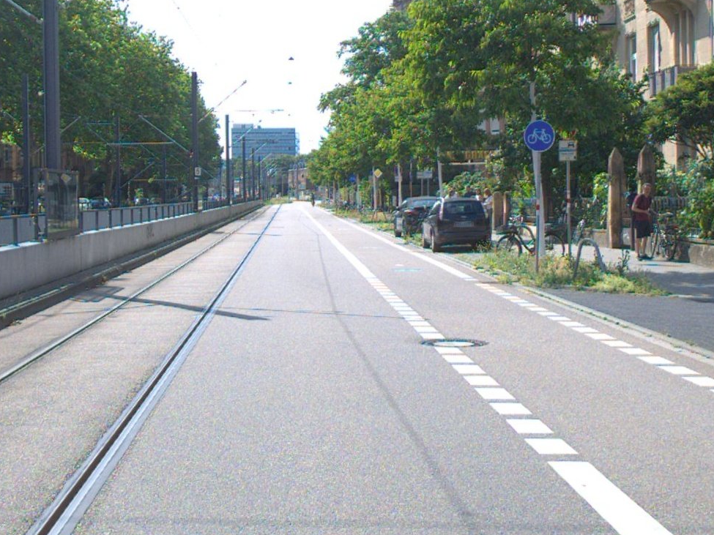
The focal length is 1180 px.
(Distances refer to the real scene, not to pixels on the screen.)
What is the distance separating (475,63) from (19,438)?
17764 mm

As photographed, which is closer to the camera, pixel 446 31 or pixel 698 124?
pixel 446 31

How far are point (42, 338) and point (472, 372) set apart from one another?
17.1ft

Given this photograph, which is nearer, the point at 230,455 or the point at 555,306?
the point at 230,455

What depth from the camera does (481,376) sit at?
10.6 meters

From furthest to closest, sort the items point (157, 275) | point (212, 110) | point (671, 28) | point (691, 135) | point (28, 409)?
point (212, 110), point (671, 28), point (691, 135), point (157, 275), point (28, 409)

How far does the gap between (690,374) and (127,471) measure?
6069mm

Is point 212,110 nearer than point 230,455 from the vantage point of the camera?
No

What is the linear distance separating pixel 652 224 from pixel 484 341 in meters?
15.0

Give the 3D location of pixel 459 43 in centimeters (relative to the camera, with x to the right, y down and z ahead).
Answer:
(214, -445, 2457)

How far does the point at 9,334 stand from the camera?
1366cm

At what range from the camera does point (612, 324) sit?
15.1 metres

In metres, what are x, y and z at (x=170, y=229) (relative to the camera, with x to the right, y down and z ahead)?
(-6.50, -1.27, 40.97)

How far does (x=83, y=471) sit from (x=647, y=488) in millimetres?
3131

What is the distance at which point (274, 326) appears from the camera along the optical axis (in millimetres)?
14636

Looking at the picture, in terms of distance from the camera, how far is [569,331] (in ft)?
47.1

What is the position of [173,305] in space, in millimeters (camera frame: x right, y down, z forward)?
(-2659, 529, 17137)

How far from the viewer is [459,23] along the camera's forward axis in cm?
2479

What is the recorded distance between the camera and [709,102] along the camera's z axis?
113ft

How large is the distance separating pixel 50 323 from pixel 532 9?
12617mm

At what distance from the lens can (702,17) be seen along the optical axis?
41382 mm

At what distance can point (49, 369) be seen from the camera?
35.6ft

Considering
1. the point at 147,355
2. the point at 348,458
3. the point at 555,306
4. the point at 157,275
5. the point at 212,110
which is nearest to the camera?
the point at 348,458
